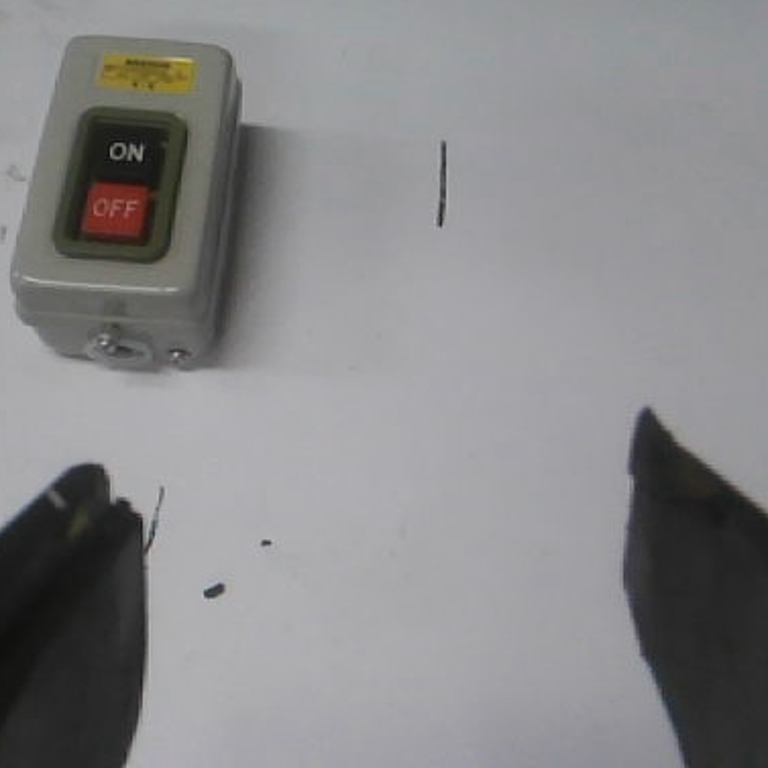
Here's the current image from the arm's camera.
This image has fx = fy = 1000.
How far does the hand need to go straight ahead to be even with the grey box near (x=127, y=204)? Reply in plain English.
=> Counting only the direction the gripper points, the grey box near (x=127, y=204) is ahead of the jaw tips by 0.186 metres.
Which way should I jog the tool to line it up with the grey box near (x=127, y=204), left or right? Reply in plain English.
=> With the gripper as reference, the grey box near (x=127, y=204) sits to the left.
